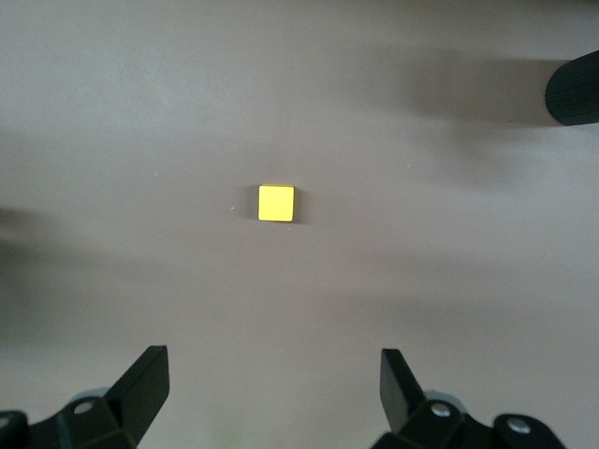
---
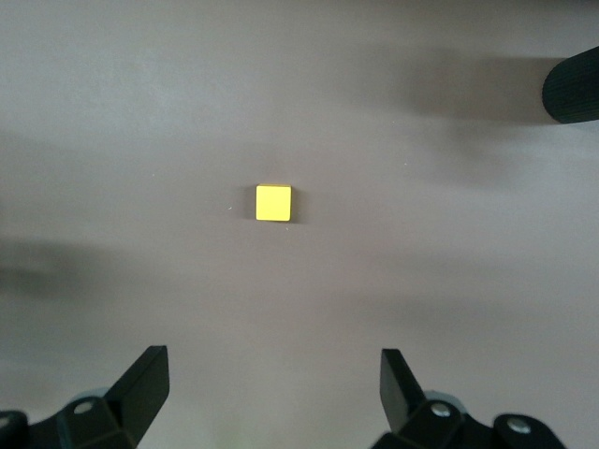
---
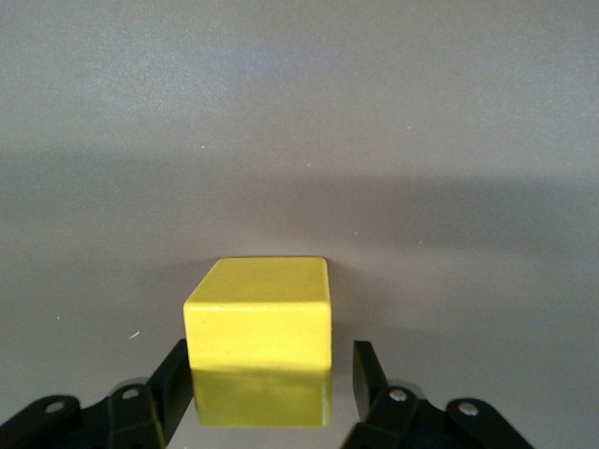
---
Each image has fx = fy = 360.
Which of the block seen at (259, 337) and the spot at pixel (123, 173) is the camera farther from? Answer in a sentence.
Between the spot at pixel (123, 173) and the block seen at (259, 337), the one that lies farther from the camera is the spot at pixel (123, 173).
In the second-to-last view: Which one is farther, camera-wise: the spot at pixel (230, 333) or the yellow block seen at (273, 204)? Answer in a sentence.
Looking at the spot at pixel (230, 333) and the yellow block seen at (273, 204), the one further back is the spot at pixel (230, 333).
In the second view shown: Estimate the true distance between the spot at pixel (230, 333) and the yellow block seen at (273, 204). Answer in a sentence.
The distance separating the spot at pixel (230, 333) and the yellow block seen at (273, 204) is roughly 24.8 cm.
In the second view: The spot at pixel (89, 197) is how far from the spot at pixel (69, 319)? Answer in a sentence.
The distance of the spot at pixel (69, 319) from the spot at pixel (89, 197) is about 21.7 cm.
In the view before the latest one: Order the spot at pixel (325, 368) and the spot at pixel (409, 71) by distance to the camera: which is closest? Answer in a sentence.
Of the spot at pixel (409, 71) and the spot at pixel (325, 368), the one nearer the lens is the spot at pixel (409, 71).
